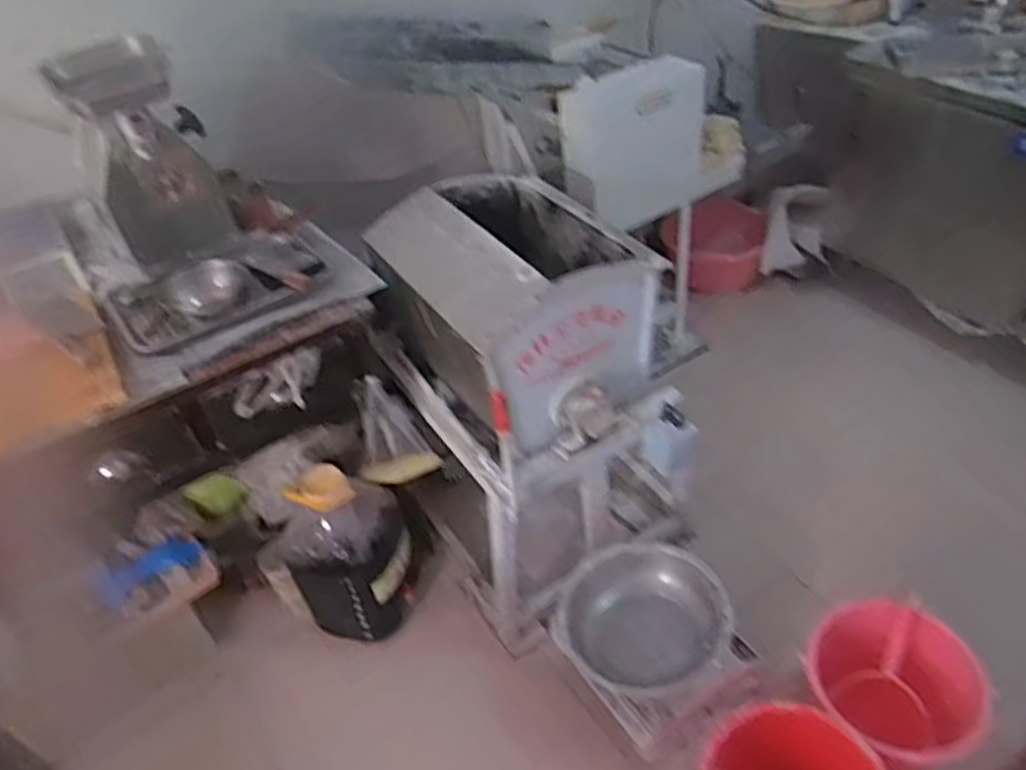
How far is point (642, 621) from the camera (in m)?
1.58
